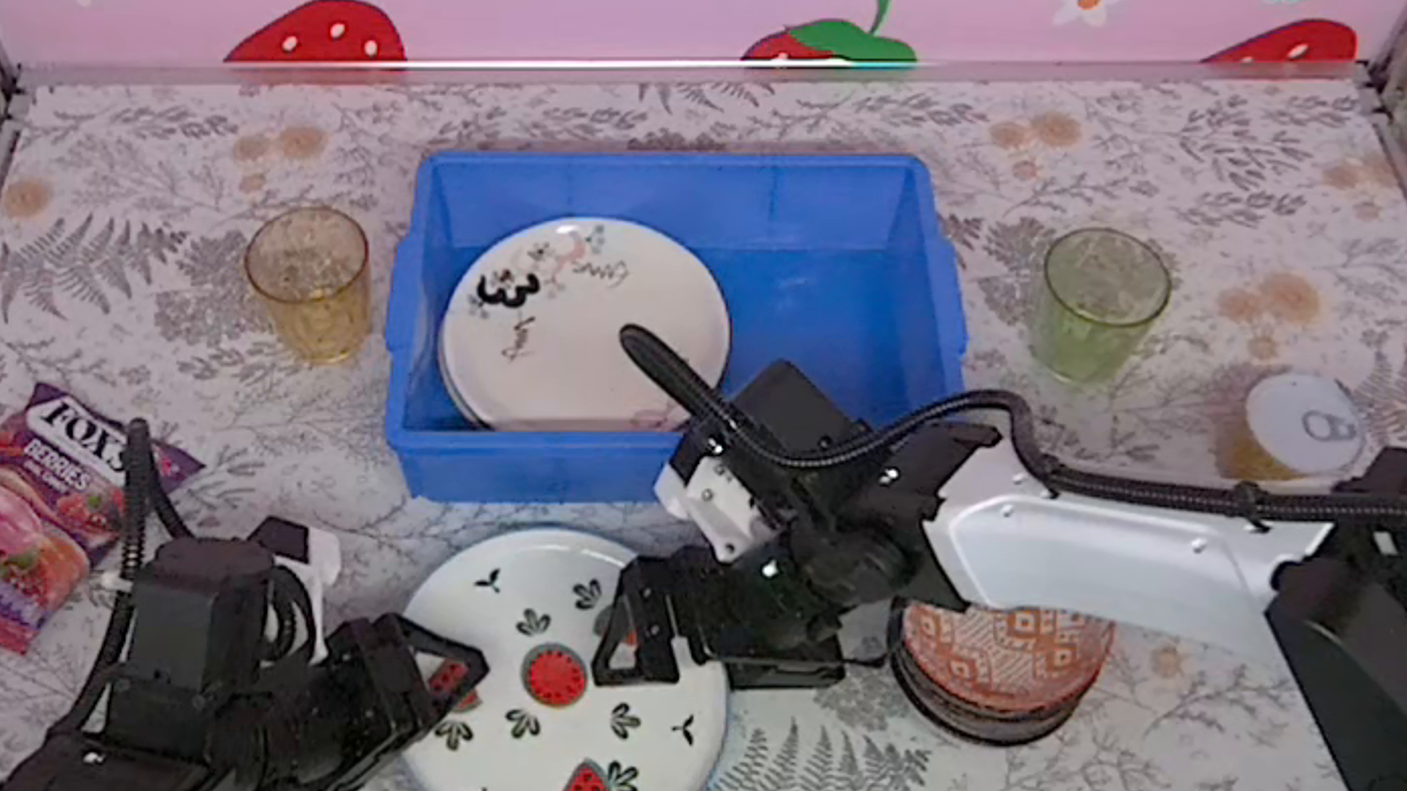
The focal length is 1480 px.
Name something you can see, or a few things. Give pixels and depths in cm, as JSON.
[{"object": "amber glass cup", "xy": [315, 291], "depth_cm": 97.7}, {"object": "green glass cup", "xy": [1089, 327], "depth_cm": 98.6}, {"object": "dark bottom bowl", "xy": [976, 723], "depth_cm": 81.6}]
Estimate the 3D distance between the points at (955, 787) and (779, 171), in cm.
42.1
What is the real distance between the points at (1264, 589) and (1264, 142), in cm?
76.5
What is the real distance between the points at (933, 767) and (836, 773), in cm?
5.8
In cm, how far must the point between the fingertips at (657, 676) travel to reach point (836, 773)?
12.1
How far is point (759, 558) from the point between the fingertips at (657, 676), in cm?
13.3
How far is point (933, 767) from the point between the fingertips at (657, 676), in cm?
17.3
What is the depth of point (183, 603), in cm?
67.6
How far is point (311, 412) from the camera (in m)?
1.037
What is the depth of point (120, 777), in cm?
62.8
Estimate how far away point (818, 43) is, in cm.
127.1
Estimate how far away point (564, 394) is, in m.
0.991
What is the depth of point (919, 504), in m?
0.660
